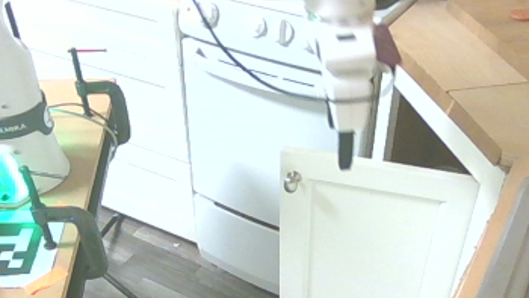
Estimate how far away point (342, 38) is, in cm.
69.4
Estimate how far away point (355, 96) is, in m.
0.704
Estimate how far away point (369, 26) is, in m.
0.706
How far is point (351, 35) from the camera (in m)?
0.698
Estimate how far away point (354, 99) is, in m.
0.706
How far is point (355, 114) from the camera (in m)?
0.718
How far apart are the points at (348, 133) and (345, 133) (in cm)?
0.4
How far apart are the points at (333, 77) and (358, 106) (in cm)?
4.7
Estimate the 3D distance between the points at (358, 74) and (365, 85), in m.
0.014
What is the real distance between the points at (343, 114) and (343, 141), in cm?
8.7
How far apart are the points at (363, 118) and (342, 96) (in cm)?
4.2
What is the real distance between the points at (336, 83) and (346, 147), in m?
0.133
